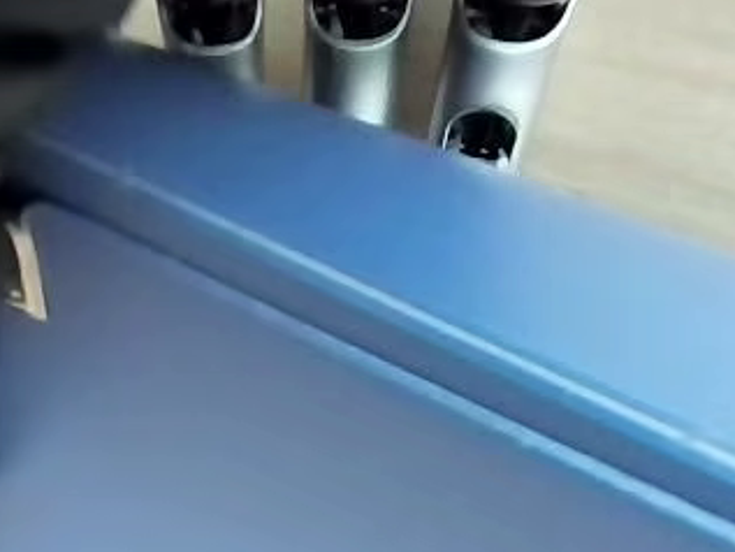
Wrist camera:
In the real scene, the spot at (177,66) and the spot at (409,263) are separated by 4.0 centimeters, point to point.
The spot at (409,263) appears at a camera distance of 7.3 centimeters.
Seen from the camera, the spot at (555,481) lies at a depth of 7.0 centimeters.
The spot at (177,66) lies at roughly 8.9 centimeters from the camera.
